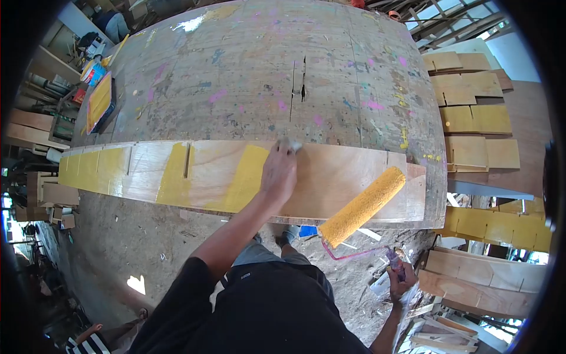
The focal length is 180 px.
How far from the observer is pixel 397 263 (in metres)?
0.363

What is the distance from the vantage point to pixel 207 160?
483mm

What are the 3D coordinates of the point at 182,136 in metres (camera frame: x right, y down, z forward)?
(-0.361, -0.176, 0.577)

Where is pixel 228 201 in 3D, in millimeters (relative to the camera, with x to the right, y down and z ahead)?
(-138, 47, 470)

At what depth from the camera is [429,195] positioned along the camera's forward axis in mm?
529

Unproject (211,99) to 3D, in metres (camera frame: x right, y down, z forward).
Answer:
(-0.257, -0.317, 0.587)

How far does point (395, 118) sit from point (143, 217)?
2.053m

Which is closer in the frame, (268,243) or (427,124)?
(427,124)

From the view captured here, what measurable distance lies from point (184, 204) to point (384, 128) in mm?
709

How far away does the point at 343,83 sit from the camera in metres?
0.575

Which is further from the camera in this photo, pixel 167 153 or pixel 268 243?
pixel 268 243

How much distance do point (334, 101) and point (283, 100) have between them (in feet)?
0.585

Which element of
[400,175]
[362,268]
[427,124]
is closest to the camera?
[400,175]

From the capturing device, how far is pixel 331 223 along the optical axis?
364mm

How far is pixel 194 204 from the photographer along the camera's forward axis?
47.6 cm

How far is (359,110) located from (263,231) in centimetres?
111.8

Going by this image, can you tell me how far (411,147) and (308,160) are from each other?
43.5cm

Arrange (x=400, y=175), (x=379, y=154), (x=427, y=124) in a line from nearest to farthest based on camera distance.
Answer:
1. (x=400, y=175)
2. (x=379, y=154)
3. (x=427, y=124)

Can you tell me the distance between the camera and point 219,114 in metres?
0.581

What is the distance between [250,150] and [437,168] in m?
0.726

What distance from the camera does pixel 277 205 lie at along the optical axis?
0.393 m

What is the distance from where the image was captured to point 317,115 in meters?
0.569

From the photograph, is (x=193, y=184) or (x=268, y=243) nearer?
(x=193, y=184)
